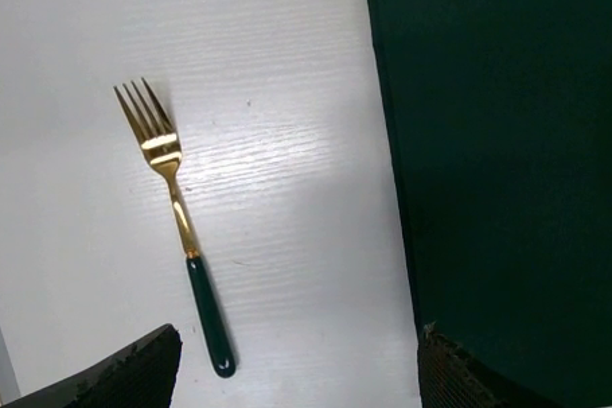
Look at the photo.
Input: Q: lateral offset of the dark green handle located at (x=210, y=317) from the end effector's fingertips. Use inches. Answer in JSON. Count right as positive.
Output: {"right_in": -2.5}
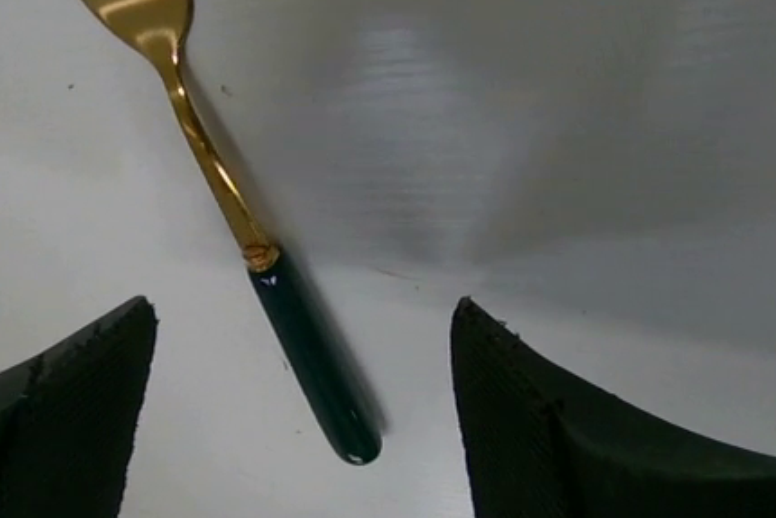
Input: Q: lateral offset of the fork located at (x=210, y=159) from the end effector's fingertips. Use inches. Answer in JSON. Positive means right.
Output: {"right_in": -0.7}
